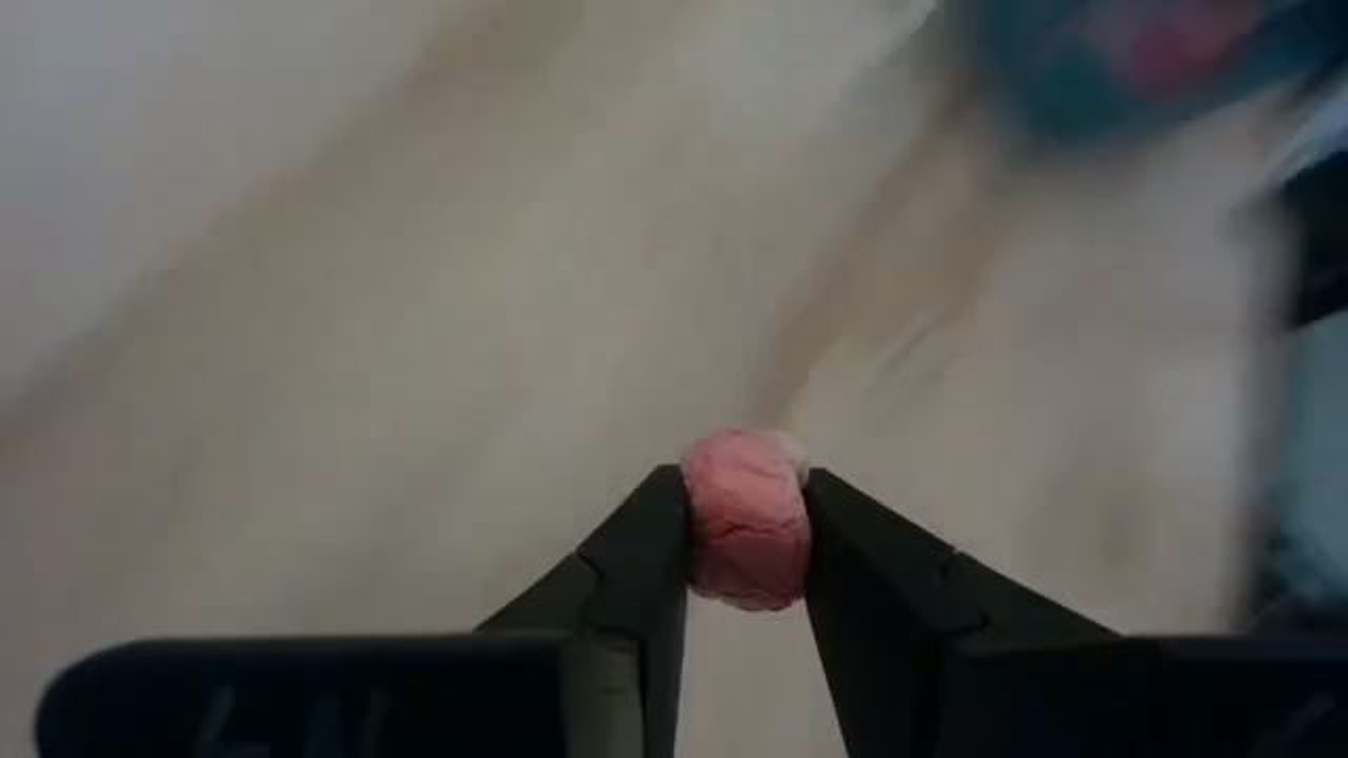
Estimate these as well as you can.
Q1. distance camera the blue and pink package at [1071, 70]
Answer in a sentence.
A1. The camera is separated from the blue and pink package at [1071, 70] by 267 millimetres.

